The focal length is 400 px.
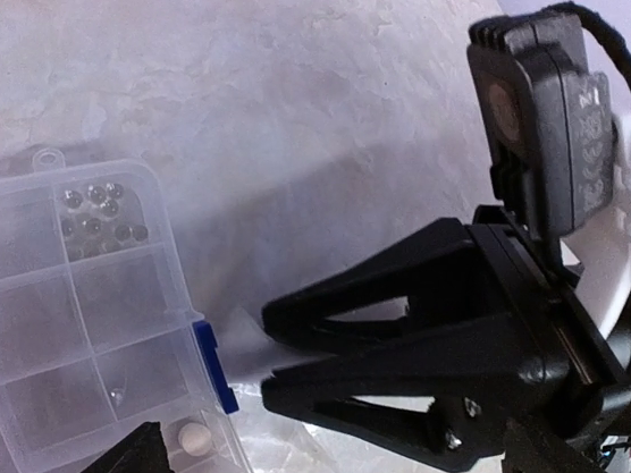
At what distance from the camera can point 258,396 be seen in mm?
141

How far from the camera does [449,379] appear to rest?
3.72 inches

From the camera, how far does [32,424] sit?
91mm

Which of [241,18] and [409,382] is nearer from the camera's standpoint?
[409,382]

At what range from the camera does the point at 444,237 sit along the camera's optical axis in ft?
0.453

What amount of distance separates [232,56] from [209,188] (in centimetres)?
6.4

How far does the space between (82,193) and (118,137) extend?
0.024 meters

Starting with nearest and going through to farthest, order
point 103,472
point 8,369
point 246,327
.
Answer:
point 103,472
point 8,369
point 246,327

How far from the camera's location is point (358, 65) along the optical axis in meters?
0.213

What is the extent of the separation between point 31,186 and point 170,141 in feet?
0.175

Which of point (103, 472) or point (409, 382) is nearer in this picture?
point (103, 472)

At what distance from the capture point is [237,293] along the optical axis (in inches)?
5.69

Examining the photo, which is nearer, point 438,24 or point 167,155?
point 167,155

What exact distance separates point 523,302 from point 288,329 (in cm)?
8.0

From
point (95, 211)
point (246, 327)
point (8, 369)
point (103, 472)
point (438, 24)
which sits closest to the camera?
point (103, 472)

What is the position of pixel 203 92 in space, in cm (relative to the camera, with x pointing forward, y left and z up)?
(15.1, 4.5, 5.8)

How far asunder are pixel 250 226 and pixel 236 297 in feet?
0.092

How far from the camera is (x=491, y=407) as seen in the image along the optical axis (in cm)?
9.6

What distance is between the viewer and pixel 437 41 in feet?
0.925

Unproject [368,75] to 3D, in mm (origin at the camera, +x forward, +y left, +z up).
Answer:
(216, -30, 92)

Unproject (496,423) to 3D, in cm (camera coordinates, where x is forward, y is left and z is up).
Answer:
(9.9, -5.2, -5.4)

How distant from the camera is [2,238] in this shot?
0.319 feet

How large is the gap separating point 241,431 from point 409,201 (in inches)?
5.74
